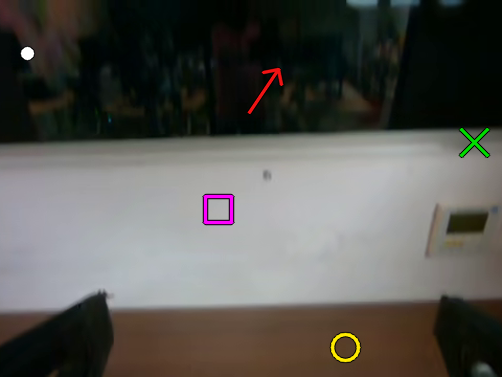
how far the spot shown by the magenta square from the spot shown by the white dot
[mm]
around 436 mm

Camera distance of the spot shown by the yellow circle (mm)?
around 677 mm

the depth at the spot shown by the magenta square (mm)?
around 685 mm

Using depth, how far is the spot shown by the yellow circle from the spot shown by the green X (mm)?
around 478 mm

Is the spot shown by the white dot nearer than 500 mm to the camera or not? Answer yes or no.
no

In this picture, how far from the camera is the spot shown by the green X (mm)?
around 620 mm

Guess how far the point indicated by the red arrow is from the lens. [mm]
around 612 mm

